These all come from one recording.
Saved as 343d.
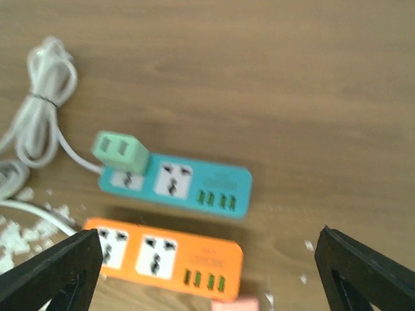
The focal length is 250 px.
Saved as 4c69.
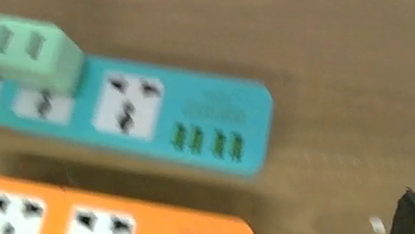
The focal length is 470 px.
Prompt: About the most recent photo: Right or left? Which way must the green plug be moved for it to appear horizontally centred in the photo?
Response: Right

